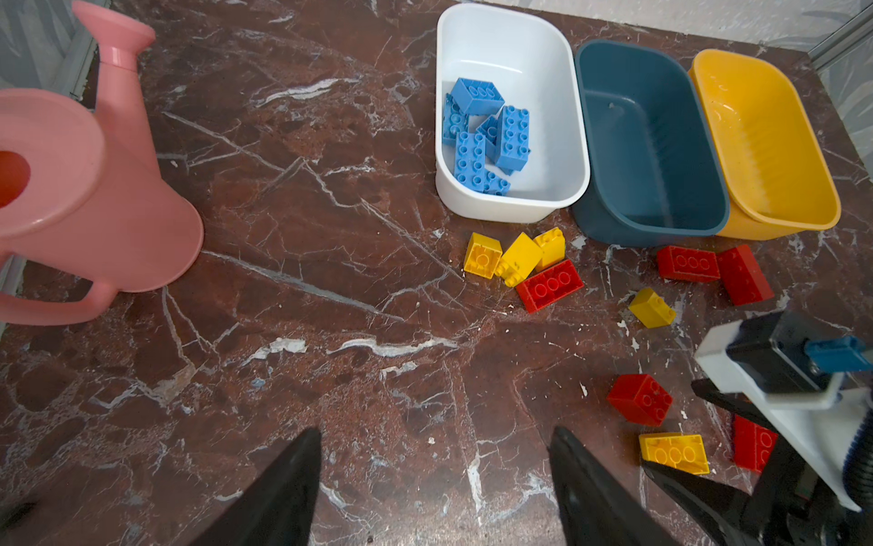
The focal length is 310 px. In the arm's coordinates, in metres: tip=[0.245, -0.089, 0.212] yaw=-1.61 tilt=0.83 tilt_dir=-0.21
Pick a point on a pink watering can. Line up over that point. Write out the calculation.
Pink watering can: at (95, 189)
Spot straight below the gripper: (394, 407)
Gap right in the picture ≈ -0.194 m
Gap up in the picture ≈ 0.122 m
Picture right, in the arm's axes = (cos(yaw), sin(yaw)) = (cos(-1.61), sin(-1.61)) = (-0.039, -0.999)
Picture up, in the arm's axes = (-sin(yaw), cos(yaw)) = (0.999, -0.039)
Move = gap right * picture right + gap up * picture up = -0.194 * (-0.039, -0.999) + 0.122 * (0.999, -0.039) = (0.129, 0.189) m
Target = tip + move = (0.245, -0.089) + (0.129, 0.189) = (0.374, 0.100) m
Length of the move = sqrt(0.129^2 + 0.189^2) = 0.229 m
Lined up to begin with (within 0.02 m)? 0.229 >= 0.02, so no
